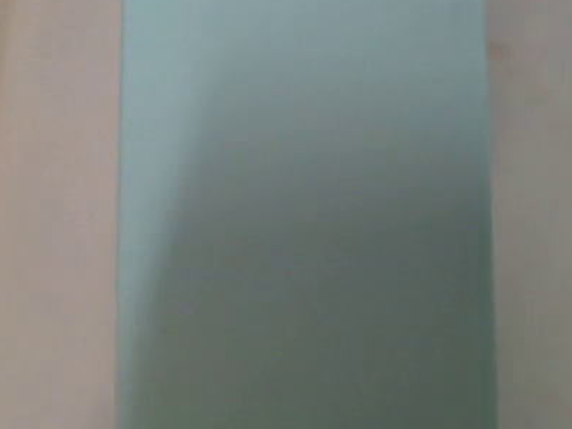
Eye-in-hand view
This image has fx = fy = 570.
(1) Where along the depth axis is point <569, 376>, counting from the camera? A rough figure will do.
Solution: 0.14 meters.
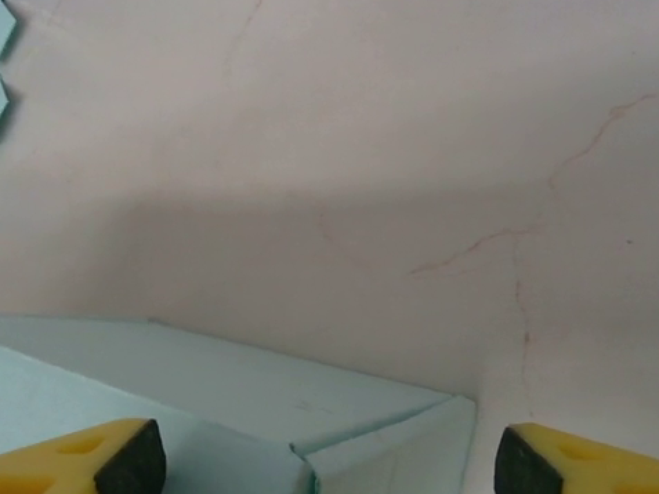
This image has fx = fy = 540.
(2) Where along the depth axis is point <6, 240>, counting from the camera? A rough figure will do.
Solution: 0.32 meters.
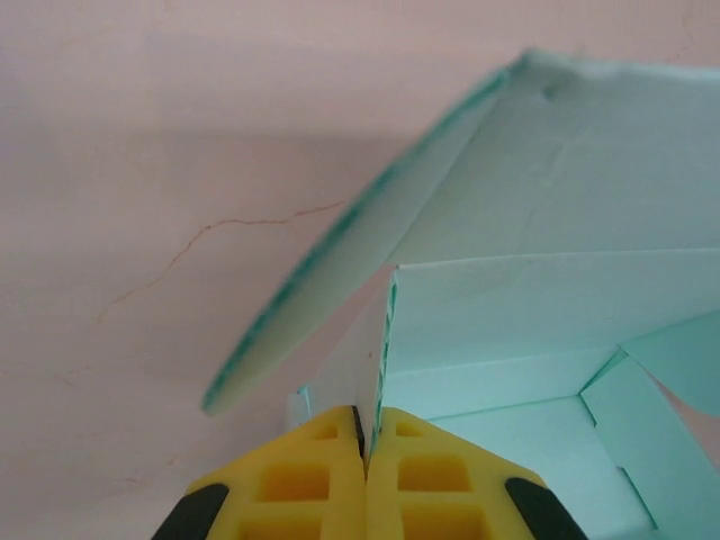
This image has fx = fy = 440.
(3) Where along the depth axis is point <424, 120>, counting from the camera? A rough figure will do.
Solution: 0.29 meters.
